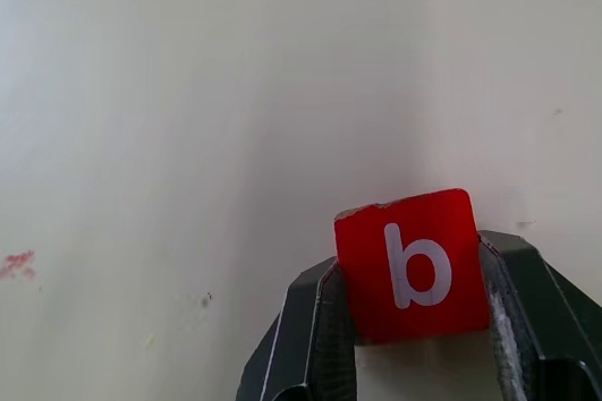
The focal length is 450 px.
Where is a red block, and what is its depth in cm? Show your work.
Location: (408, 250)
Edges: (401, 200), (421, 338)
Size in pixels = sqrt((421 - 401)**2 + (338 - 200)**2) = 139 px
Real size ~ 3.1 cm
Distance from the camera = focal length * real size / size in pixels = 450 * 3.1 / 139 = 10.0 cm
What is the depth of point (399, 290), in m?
0.098
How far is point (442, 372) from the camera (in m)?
0.101
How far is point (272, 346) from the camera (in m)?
0.072
